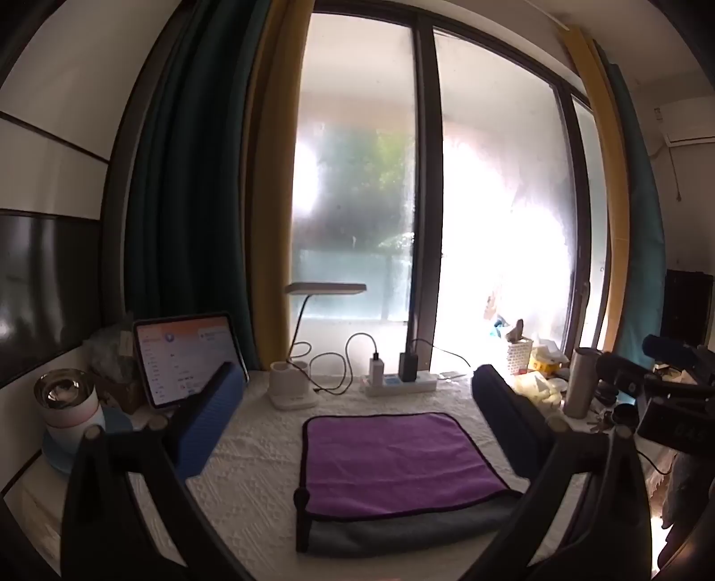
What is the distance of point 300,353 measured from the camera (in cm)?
79.6

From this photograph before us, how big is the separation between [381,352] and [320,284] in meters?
0.497

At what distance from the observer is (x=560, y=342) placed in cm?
101.6

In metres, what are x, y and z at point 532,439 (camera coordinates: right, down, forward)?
(0.054, 0.046, 0.062)

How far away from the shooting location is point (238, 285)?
58.2 cm

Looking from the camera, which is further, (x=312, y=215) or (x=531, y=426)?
(x=312, y=215)

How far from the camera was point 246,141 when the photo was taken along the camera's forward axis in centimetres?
51.4

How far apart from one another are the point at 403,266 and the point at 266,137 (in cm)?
53.9

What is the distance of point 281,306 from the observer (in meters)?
0.621

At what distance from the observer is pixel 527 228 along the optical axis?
0.870m

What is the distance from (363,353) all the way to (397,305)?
0.614 ft

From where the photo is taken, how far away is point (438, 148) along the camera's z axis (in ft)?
2.476

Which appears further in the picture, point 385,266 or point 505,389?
point 385,266

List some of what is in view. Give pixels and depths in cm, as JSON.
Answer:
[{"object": "purple towel", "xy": [393, 465], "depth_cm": 35.8}, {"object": "desk", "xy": [250, 452], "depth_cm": 35.9}]

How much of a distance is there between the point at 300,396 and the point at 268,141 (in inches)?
22.67

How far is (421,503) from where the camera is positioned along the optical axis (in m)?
0.273

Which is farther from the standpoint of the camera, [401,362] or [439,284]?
[439,284]

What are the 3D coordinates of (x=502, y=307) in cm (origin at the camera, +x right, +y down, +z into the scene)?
(53.4, 6.4, 89.3)
